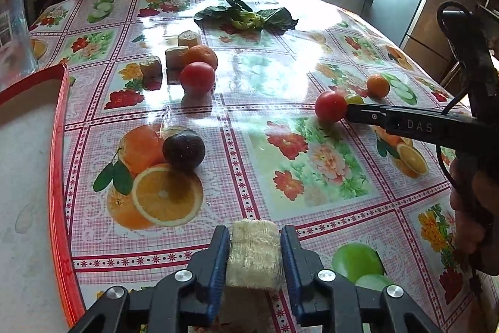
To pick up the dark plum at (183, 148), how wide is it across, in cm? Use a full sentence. The width across the dark plum at (183, 148) works out to 2.7 centimeters.
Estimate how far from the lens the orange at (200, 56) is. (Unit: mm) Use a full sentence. Relative to the camera, the orange at (200, 56) sits at a depth of 199 millimeters.
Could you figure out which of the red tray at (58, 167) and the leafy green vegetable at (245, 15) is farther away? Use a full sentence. Ranking the red tray at (58, 167) and the leafy green vegetable at (245, 15) by depth, the farther comes out as the leafy green vegetable.
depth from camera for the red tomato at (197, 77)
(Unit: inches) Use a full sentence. From where the picture was taken, the red tomato at (197, 77) is about 7.3 inches away.
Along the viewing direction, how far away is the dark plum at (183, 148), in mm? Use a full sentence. Along the camera's viewing axis, the dark plum at (183, 148) is 139 millimeters out.
